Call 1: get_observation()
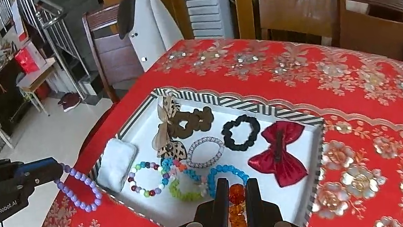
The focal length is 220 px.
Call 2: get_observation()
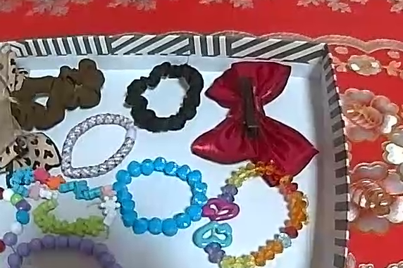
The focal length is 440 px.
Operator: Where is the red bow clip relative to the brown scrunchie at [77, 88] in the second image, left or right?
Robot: Right.
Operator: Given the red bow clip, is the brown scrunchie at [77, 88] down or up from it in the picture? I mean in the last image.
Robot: Up.
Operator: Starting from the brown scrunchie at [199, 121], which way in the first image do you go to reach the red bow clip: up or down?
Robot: Down.
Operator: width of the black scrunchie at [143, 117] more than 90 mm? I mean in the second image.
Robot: No.
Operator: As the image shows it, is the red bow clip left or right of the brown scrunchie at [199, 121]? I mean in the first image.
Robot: Right.
